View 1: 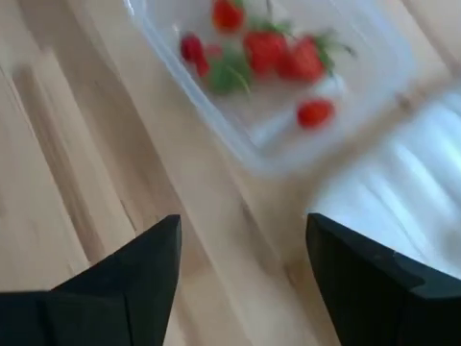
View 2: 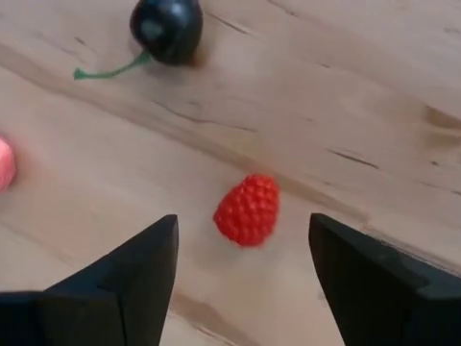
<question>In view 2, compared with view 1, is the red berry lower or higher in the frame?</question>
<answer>lower</answer>
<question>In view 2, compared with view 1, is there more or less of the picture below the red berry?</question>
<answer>less</answer>
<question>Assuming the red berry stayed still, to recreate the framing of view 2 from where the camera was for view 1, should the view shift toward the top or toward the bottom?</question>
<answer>toward the top</answer>
